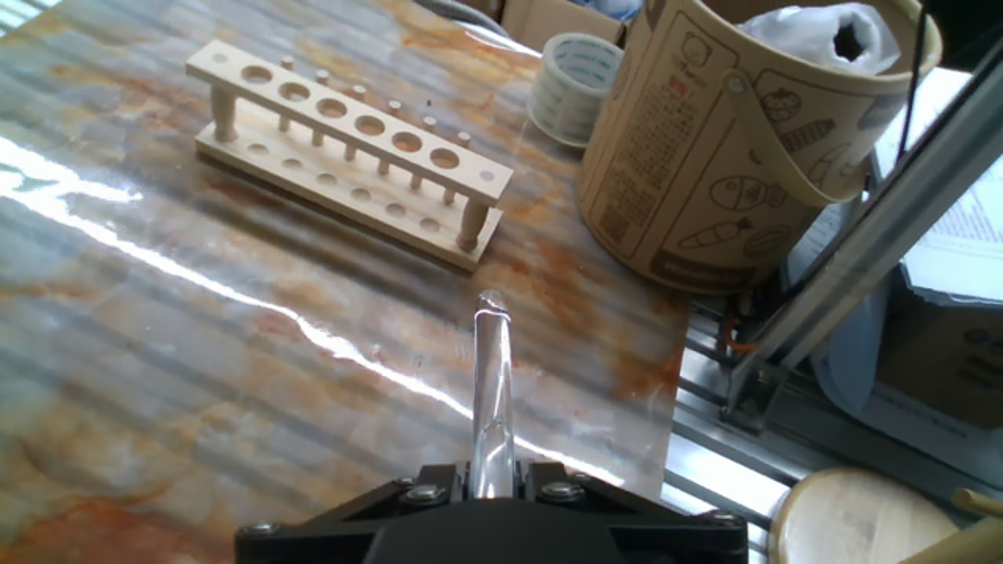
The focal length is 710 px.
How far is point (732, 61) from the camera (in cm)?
43.8
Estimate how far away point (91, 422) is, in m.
0.404
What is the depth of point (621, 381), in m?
0.516
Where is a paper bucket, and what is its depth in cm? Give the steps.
Pixel: (740, 130)
Edge pixels: (618, 79), (865, 170)
Span in the image = √((865 - 618)² + (170 - 79)²) = 263 px
True span ≈ 18.9 cm
Distance from the camera = focal length · true span / span in the image = 710 · 18.9 / 263 = 51.0 cm
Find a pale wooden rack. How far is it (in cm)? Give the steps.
Pixel: (378, 155)
Edge pixels: (211, 89), (500, 215)
Span in the image = √((500 - 211)² + (215 - 89)²) = 315 px
True span ≈ 23.3 cm
Distance from the camera = focal length · true span / span in the image = 710 · 23.3 / 315 = 52.5 cm
